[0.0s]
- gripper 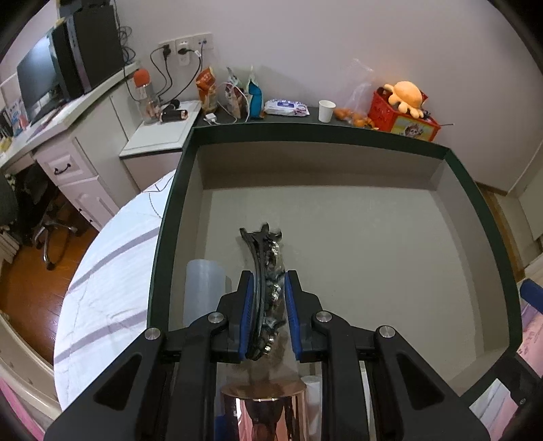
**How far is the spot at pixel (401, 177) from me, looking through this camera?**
Close to 0.193 m.

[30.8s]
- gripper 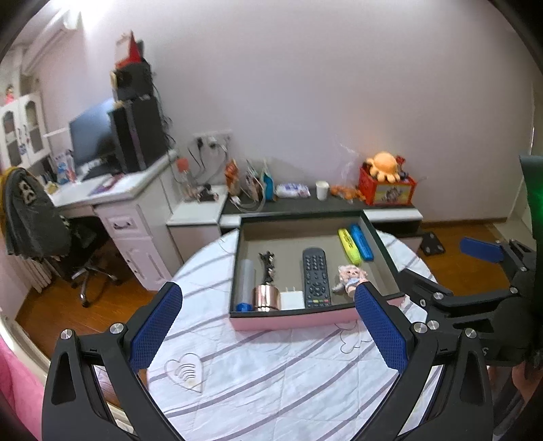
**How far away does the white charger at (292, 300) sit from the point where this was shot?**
It's roughly 0.314 m from the lens.

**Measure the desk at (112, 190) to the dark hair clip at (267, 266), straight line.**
Estimated: 0.851 m.

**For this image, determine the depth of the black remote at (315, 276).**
Roughly 0.355 m.

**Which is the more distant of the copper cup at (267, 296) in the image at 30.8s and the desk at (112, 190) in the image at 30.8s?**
My answer is the desk.

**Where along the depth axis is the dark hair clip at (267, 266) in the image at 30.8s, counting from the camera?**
0.387 m from the camera.

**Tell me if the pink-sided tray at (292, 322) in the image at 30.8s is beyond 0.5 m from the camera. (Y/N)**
N

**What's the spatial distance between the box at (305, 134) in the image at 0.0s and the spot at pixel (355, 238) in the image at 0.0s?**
About 0.095 m.

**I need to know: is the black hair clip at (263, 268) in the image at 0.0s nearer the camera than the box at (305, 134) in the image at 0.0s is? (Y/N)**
Y

